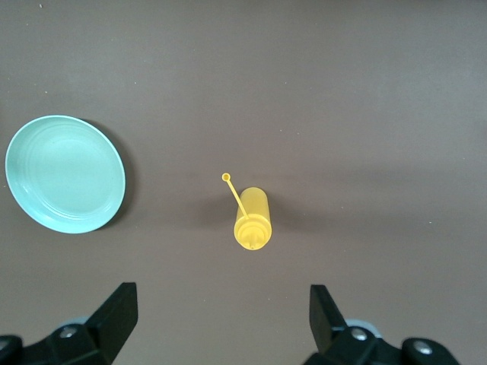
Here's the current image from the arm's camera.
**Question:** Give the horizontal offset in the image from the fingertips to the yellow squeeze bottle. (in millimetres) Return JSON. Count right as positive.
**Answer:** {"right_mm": 22}

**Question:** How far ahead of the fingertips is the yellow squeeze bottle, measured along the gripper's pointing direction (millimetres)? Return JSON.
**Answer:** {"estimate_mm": 190}

